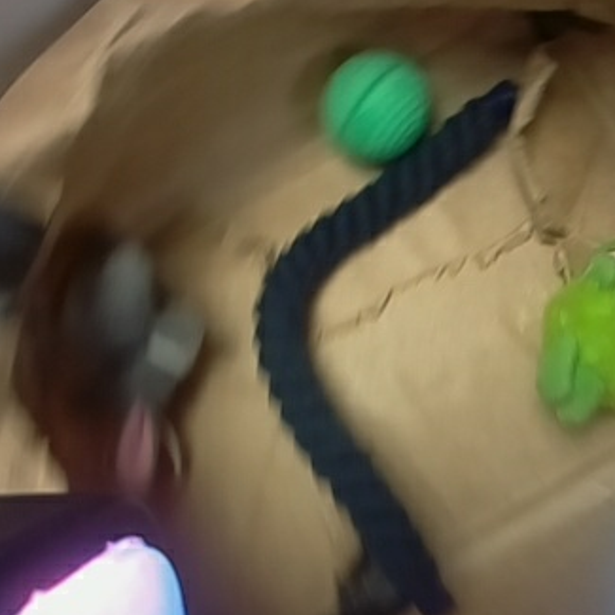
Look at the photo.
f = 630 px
which way must the crumpled brown paper bowl located at 190,99 travel sideways to end up centred in the photo?
right
The green animal located at 610,335 doesn't move. Which direction in the frame, up or down, does the round teal textured ball located at 377,106 have to travel to reach it?
down
I need the green animal located at 610,335 at the round teal textured ball located at 377,106. Do I move it left or right in the picture?
left
Is the round teal textured ball located at 377,106 less than 30 mm wide? Answer yes or no.
no
Picture-wise, is the green animal located at 610,335 up or down from the crumpled brown paper bowl located at 190,99?
down
